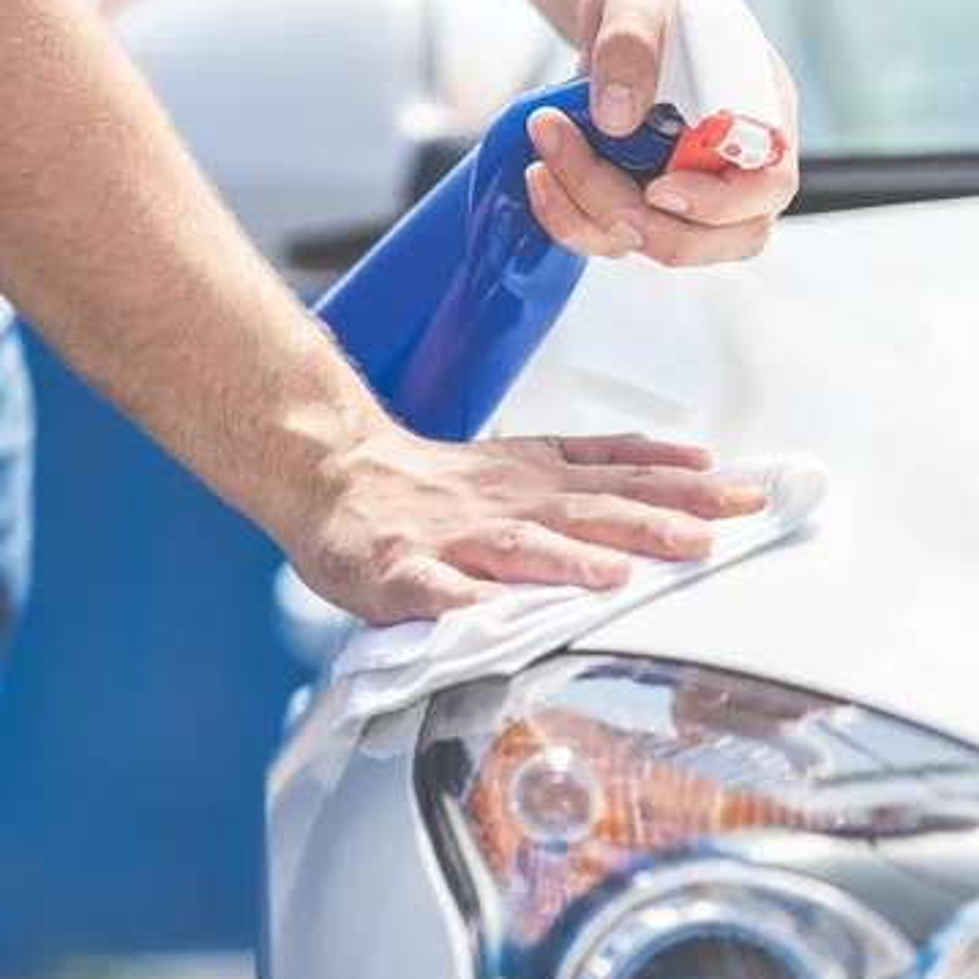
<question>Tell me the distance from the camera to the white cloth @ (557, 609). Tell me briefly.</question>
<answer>Estimated at 4.1 feet.</answer>
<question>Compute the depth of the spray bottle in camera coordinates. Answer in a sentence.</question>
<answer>The camera is 4.7 feet from the spray bottle.</answer>
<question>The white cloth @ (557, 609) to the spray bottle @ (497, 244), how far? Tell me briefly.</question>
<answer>Best guess: 0.7 feet.</answer>
